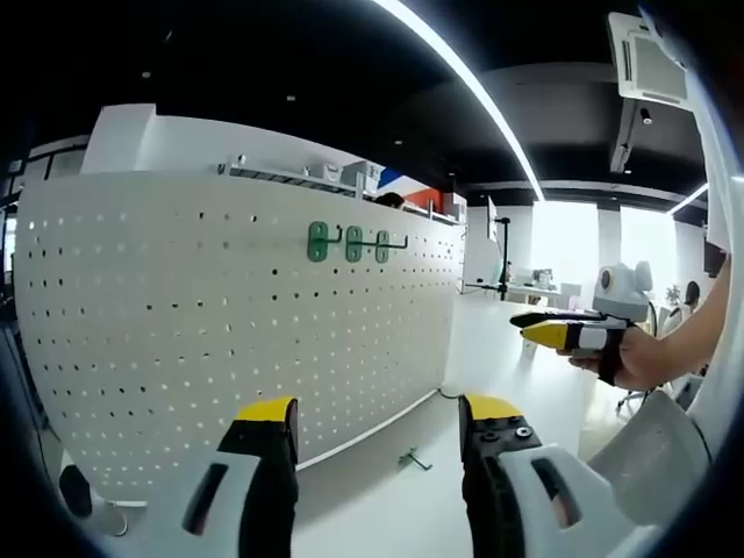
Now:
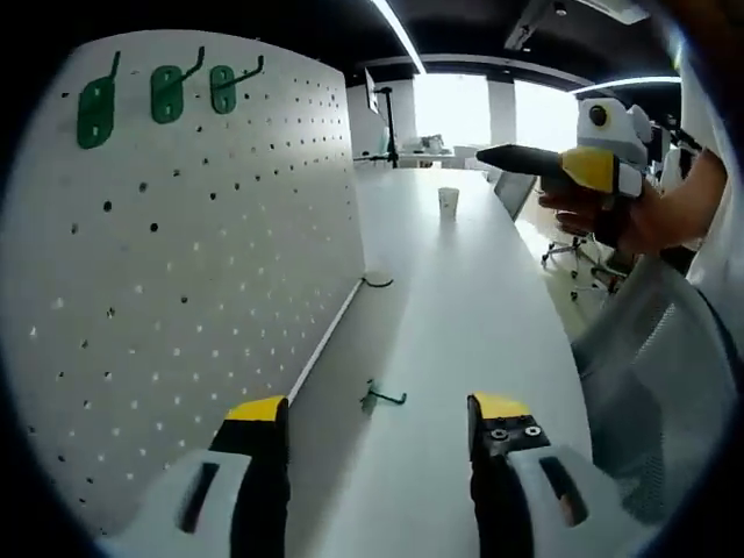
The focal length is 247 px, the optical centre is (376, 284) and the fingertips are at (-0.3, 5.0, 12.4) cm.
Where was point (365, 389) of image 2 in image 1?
[407, 452]
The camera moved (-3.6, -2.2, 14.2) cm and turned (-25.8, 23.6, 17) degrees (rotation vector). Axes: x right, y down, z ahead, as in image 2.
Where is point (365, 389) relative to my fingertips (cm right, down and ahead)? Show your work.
Match in image 1: (407, 452)
Lens distortion: too large to triangulate
Depth ≈ 26.4 cm
Right of the camera ≈ -1.2 cm
Down from the camera ≈ 12.1 cm
Offset = (right, down, depth) - fingertips = (-1.2, 12.1, 26.4) - (-0.3, 5.0, 12.4) = (-0.9, 7.1, 14.0) cm
Is that point where the fingertips would close? no
